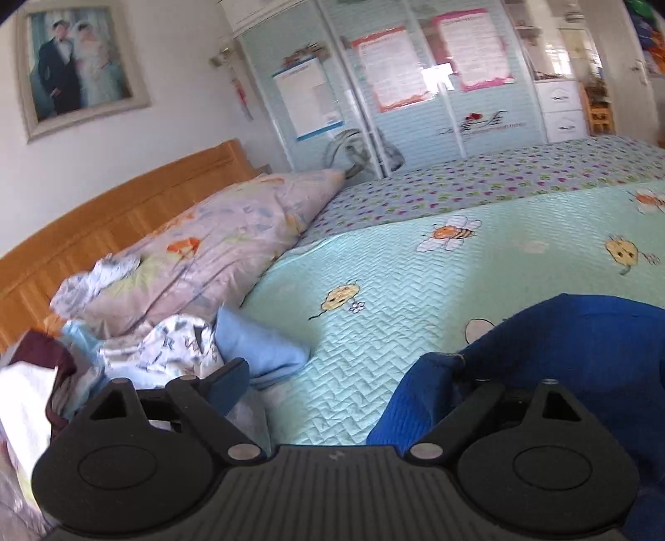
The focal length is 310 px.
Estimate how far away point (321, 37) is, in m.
1.777
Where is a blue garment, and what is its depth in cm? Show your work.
Location: (273, 357)
Edge pixels: (215, 334), (294, 373)
Apparent size = √((294 - 215)² + (373 - 334)²) = 88 px
True size ≈ 13.9 cm
Depth = focal length × true size / apparent size = 310 × 13.9 / 88 = 49.0 cm
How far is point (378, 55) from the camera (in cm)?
179.4
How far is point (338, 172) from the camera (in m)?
1.523
